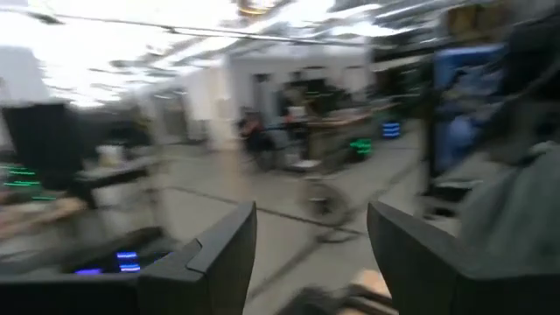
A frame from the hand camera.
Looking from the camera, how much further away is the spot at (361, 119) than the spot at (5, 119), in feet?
11.5 ft

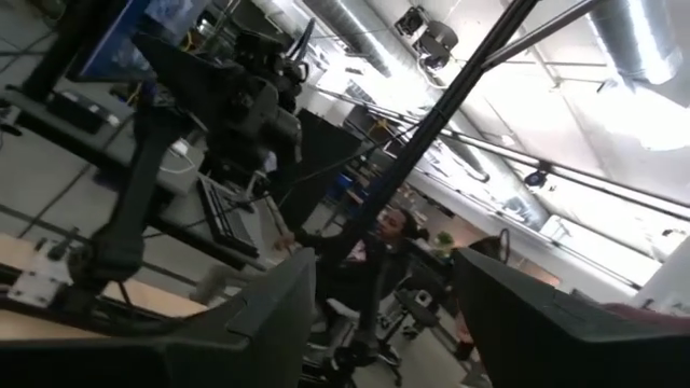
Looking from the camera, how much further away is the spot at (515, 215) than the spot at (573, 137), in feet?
4.6 ft

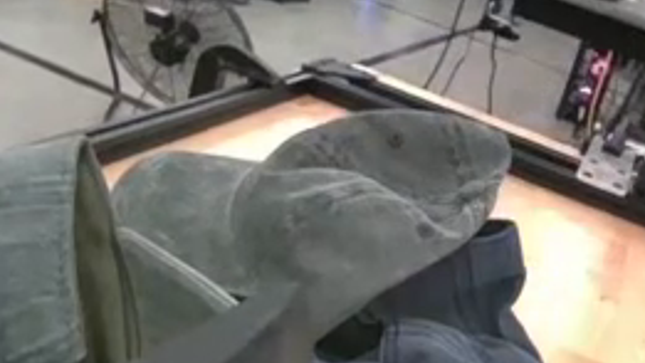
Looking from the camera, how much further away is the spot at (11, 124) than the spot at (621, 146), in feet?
6.7 ft

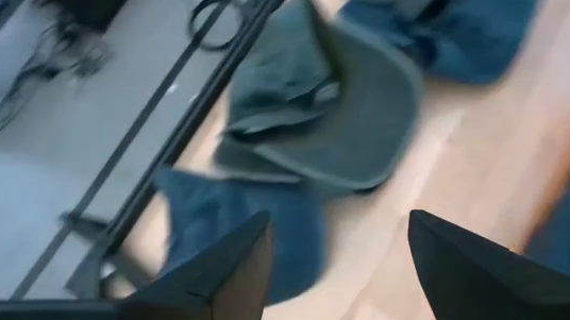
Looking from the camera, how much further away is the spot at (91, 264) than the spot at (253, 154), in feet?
0.3 ft

